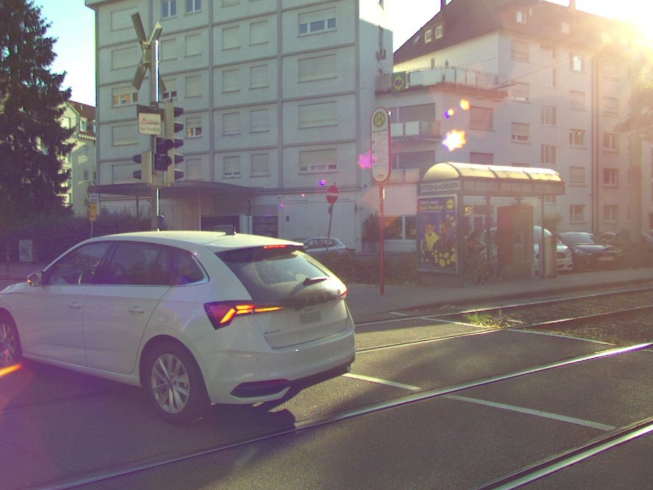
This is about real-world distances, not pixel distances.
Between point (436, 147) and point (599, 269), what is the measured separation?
20.5m

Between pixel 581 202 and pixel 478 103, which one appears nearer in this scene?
pixel 478 103

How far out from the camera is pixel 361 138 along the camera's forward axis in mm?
36966

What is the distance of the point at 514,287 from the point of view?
13.7 meters

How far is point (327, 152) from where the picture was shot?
37.4m

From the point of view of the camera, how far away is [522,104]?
43.4m

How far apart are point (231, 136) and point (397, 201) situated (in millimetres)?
11829

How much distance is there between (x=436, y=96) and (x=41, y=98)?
78.9 ft

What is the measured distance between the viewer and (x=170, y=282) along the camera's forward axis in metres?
4.37

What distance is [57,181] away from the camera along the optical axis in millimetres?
28571

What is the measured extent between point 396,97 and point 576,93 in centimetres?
1591

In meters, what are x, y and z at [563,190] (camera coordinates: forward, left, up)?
(16.54, -6.07, 1.42)

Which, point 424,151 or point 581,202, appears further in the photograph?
point 581,202

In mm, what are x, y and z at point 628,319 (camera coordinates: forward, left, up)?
(10987, -5021, -1201)

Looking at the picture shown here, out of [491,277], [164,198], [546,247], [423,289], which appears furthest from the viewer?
[164,198]

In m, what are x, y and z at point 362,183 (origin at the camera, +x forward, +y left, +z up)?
(36.94, -2.06, 3.70)

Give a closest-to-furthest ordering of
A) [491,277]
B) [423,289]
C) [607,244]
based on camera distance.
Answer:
[423,289]
[491,277]
[607,244]

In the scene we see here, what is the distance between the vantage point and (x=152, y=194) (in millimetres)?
38099

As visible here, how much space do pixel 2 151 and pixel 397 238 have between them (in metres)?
23.8

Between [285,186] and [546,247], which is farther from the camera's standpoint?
[285,186]

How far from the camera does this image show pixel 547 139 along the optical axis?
149 ft

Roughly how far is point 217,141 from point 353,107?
9.79 metres

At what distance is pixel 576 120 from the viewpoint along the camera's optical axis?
47.1 m
